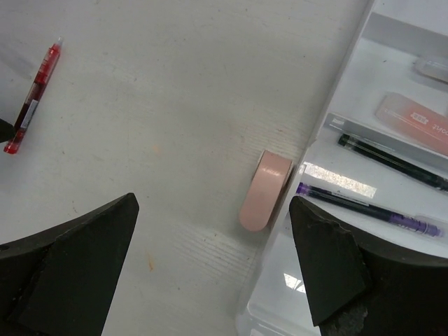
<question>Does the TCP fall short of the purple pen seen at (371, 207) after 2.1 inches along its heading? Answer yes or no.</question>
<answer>no</answer>
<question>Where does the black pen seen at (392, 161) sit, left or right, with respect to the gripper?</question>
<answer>right</answer>
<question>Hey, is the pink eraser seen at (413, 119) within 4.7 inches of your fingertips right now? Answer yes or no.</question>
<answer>no</answer>
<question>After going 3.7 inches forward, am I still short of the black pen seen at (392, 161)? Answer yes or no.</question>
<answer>no</answer>
